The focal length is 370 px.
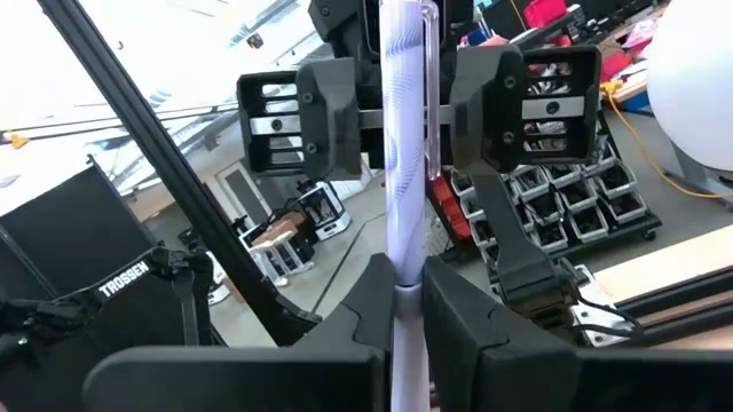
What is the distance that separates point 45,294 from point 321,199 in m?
4.015

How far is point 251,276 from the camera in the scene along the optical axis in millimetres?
539

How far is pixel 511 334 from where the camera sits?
0.200 ft

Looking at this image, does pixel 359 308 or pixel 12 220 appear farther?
pixel 12 220

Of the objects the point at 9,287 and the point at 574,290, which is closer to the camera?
the point at 574,290

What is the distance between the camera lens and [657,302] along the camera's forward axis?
48.9cm

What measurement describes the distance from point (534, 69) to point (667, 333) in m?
0.453

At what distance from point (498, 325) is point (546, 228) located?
216.2 centimetres

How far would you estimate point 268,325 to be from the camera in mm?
554

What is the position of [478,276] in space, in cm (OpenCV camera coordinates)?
(72.6, 45.2, 243.2)

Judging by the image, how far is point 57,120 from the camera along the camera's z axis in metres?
3.628

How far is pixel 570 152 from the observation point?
0.192 m

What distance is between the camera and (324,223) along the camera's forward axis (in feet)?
18.295

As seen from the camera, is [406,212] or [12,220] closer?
[406,212]

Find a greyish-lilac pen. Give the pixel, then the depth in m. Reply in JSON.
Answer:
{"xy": [403, 137], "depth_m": 0.088}

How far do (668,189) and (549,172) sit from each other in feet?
2.654

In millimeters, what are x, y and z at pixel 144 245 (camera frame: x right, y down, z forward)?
(-1088, 184, 1791)

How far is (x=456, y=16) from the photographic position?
196mm
